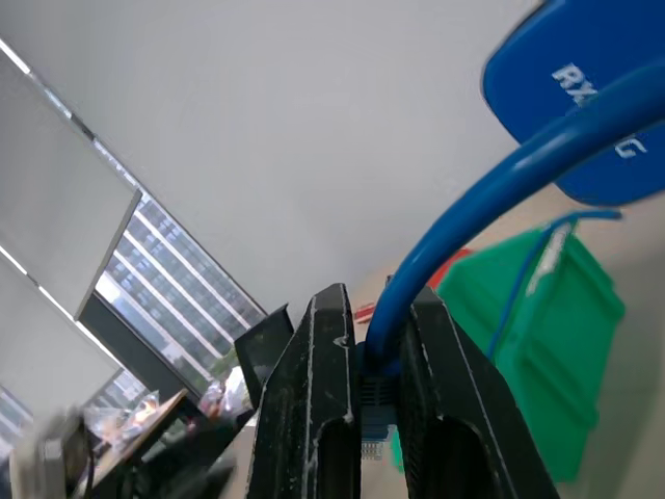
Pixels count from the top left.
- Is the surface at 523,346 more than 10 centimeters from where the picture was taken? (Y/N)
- Y.
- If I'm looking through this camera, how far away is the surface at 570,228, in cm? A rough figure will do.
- 28 centimeters.
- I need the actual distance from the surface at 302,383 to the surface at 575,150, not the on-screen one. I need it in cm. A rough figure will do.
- 5 centimeters.
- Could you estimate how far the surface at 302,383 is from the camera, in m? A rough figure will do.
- 0.06 meters.
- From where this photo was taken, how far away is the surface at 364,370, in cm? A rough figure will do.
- 8 centimeters.
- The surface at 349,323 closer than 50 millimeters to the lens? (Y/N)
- N.
